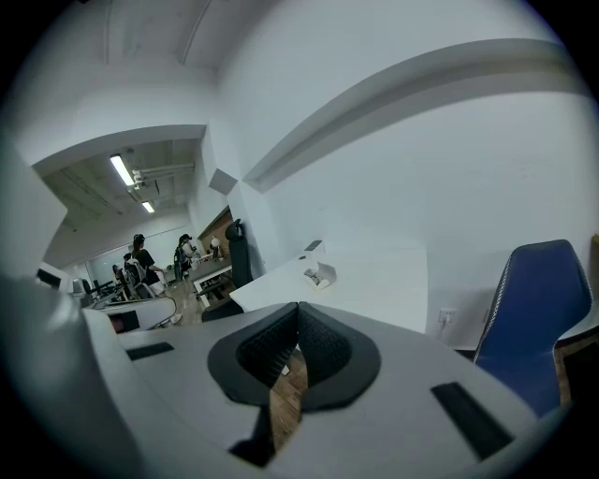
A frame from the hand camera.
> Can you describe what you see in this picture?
I see a fisheye view over my black gripper fingers of a white-walled workspace with a white table, a chair to the right, and people among desks in the background.
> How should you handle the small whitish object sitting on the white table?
I should approach it slowly from above with my fingers open, then close them gently around it so it isn't crushed or knocked over.
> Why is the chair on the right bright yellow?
The chair on the right isn't yellow; it's blue.
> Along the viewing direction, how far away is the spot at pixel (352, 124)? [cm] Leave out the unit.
50.5
